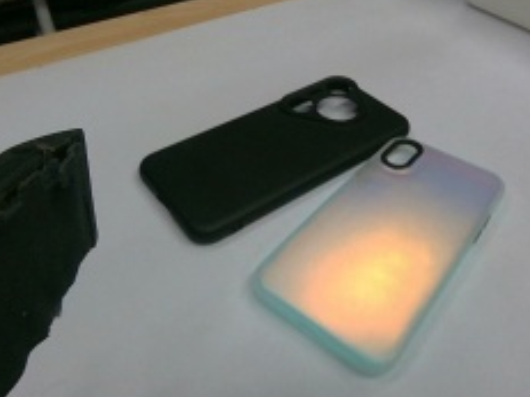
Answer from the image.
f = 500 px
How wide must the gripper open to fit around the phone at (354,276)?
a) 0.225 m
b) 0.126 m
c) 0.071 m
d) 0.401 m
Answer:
c
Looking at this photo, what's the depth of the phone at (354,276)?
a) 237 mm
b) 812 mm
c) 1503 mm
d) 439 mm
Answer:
a
